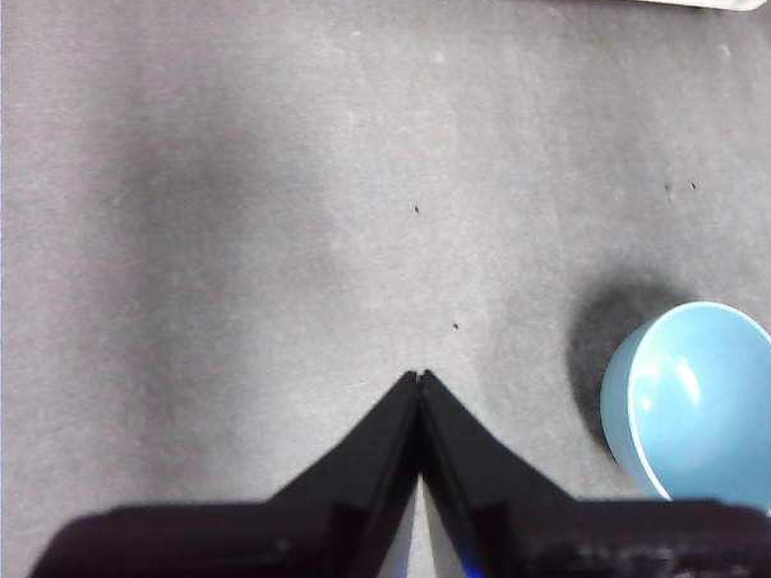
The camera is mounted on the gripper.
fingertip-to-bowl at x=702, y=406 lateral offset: right by 179 mm
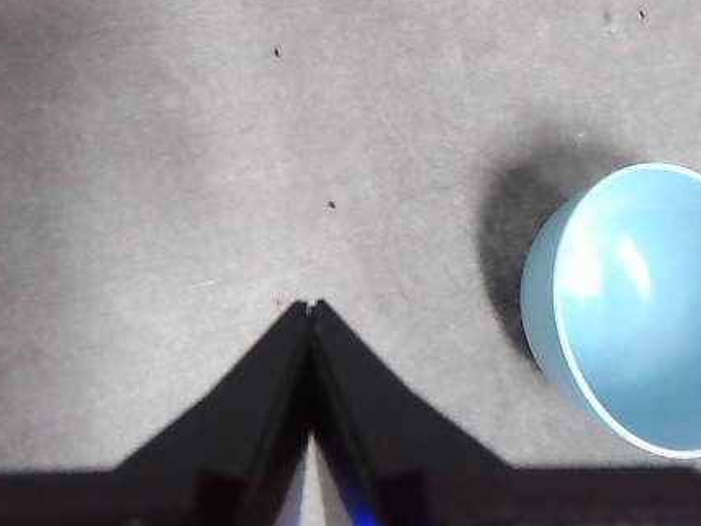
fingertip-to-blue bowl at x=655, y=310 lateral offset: right by 168 mm
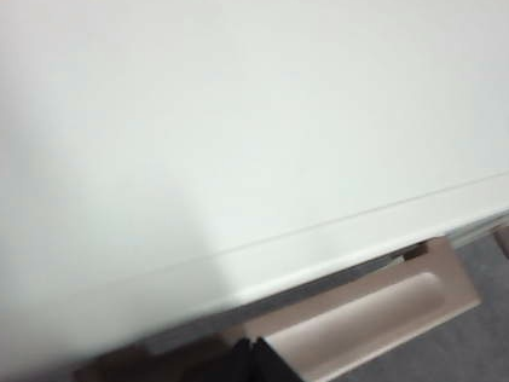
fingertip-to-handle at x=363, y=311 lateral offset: right by 33 mm
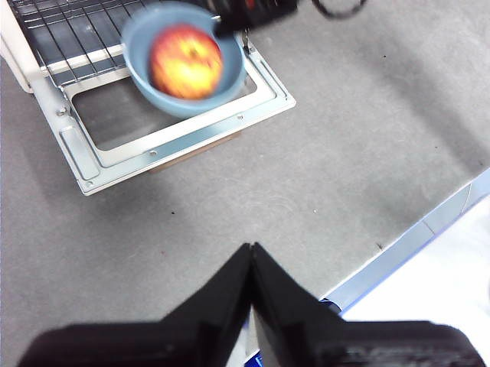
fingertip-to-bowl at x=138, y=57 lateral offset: left by 130 mm
